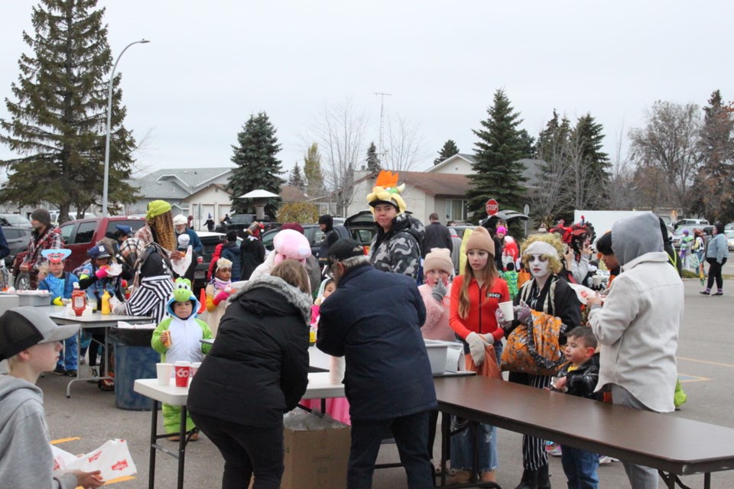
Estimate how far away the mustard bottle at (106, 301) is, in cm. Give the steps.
Edge pixels: (106, 291), (106, 314)
Actual size ≈ 28.0 cm
Size in pixels = 314 − 291 = 23 px
Focal length ≈ 790 px
Distance from the camera = focal length × actual size ÷ size in pixels = 790 × 28.0 ÷ 23 = 961.7 cm
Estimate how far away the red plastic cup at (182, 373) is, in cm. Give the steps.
Edge pixels: (182, 361), (182, 387)
Actual size ≈ 16.7 cm
Size in pixels = 387 − 361 = 26 px
Distance from the camera = focal length × actual size ÷ size in pixels = 790 × 16.7 ÷ 26 = 507.4 cm
